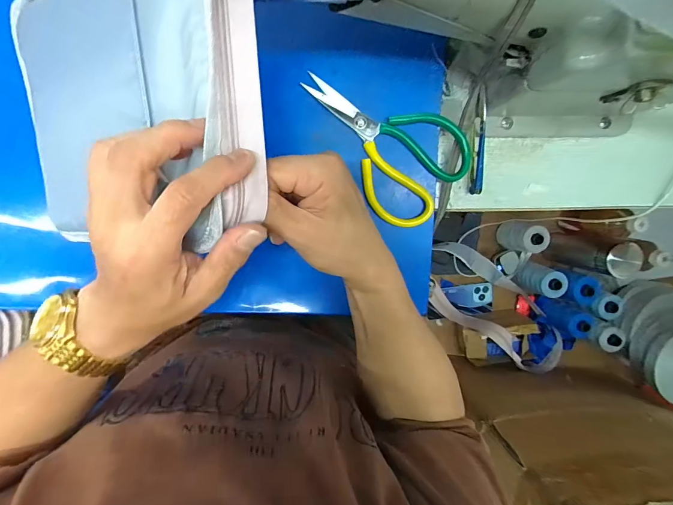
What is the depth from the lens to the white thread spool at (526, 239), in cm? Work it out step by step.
Edge pixels: (496, 233), (550, 240)
Actual span across the line of sight: about 12.0 cm
Apparent span = sqrt((550 - 496)^2 + (240 - 233)^2) = 54 px
Focal length: about 350 px
Depth = focal length * actual span / apparent span = 350 * 12.0 / 54 = 77.8 cm
